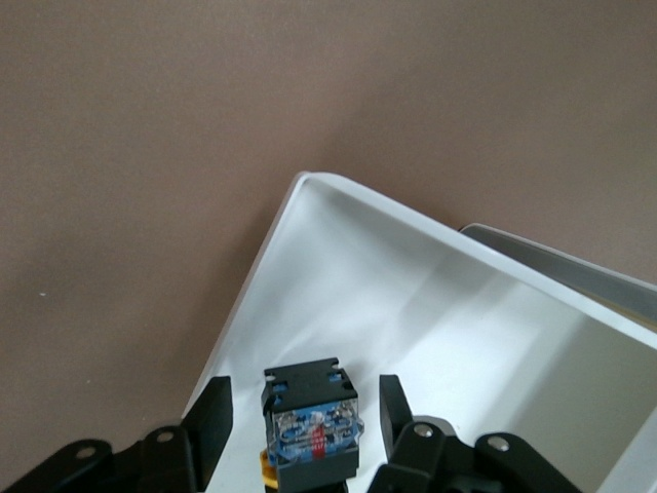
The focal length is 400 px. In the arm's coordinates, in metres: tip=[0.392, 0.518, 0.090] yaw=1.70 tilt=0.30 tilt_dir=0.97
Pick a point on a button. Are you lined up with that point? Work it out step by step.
Button: at (308, 412)
Spot straight below the gripper: (304, 392)
Offset right in the picture ~ -0.001 m
Offset up in the picture ~ 0.001 m
Picture right, in the arm's axes = (cos(yaw), sin(yaw)) = (cos(1.70), sin(1.70)) = (-0.129, 0.992)
Picture up, in the arm's axes = (-sin(yaw), cos(yaw)) = (-0.992, -0.129)
Move = offset right * picture right + offset up * picture up = -0.001 * (-0.129, 0.992) + 0.001 * (-0.992, -0.129) = (-0.001, -0.001) m
Goal = tip + move = (0.392, 0.518) + (-0.001, -0.001) = (0.391, 0.517) m
Distance to move = sqrt((-0.001)**2 + (-0.001)**2) = 0.001 m
Lined up (within 0.02 m)? 0.001 < 0.02, so yes
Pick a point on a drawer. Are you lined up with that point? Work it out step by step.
Drawer: at (268, 258)
Spot straight below the gripper: (304, 392)
Offset right in the picture ~ -0.010 m
Offset up in the picture ~ 0.054 m
Picture right, in the arm's axes = (cos(yaw), sin(yaw)) = (cos(1.70), sin(1.70)) = (-0.129, 0.992)
Picture up, in the arm's axes = (-sin(yaw), cos(yaw)) = (-0.992, -0.129)
Move = offset right * picture right + offset up * picture up = -0.010 * (-0.129, 0.992) + 0.054 * (-0.992, -0.129) = (-0.052, -0.017) m
Goal = tip + move = (0.392, 0.518) + (-0.052, -0.017) = (0.340, 0.501) m
Distance to move = sqrt((-0.052)**2 + (-0.017)**2) = 0.055 m
Lined up (within 0.02 m)? 0.055 >= 0.02, so no
